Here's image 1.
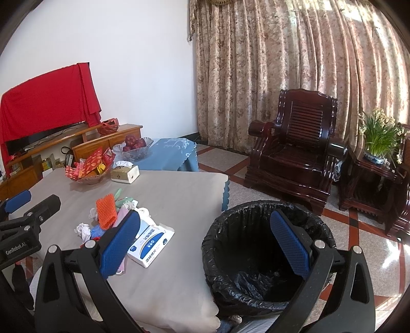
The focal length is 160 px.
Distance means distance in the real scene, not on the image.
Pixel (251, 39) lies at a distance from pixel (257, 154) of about 5 feet.
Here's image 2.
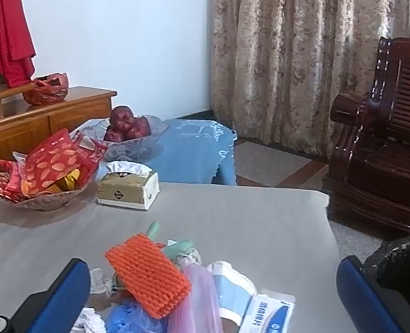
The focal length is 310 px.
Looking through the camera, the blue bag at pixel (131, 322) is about 1 foot away.
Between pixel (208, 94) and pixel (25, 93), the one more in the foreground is pixel (25, 93).
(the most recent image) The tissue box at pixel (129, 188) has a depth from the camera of 2 feet.
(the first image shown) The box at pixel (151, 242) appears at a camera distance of 1 foot.
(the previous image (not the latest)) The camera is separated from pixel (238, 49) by 6 feet.
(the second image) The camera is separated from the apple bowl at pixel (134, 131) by 3 feet.
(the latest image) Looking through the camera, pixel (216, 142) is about 4 feet away.
